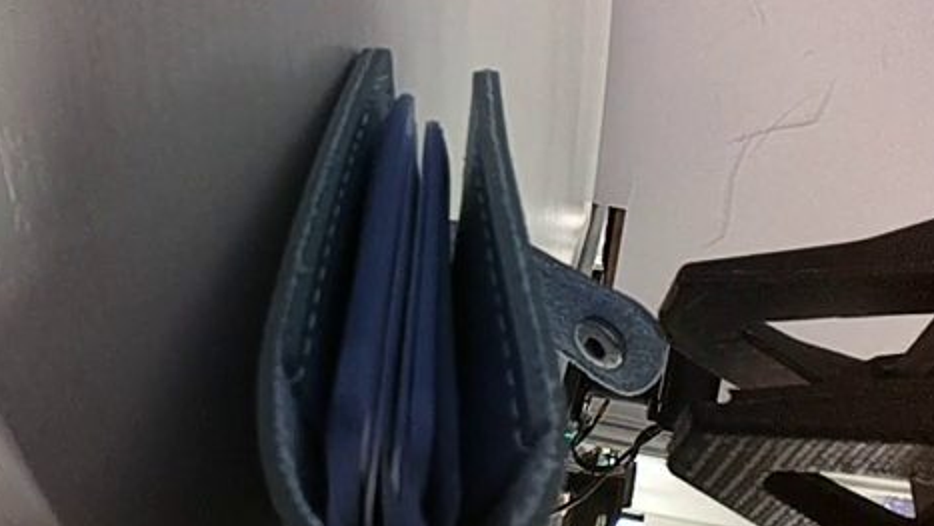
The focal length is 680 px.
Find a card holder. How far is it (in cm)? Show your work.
Location: (415, 487)
Endpoints: (267, 336), (563, 439)
Apparent size = √((563 − 267)² + (439 − 336)²) = 313 px
Real size ≈ 2.6 cm
Distance from the camera = focal length × real size / apparent size = 680 × 2.6 / 313 = 5.6 cm
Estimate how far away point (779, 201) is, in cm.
62.2
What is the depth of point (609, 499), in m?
1.886
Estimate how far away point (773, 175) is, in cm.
61.3
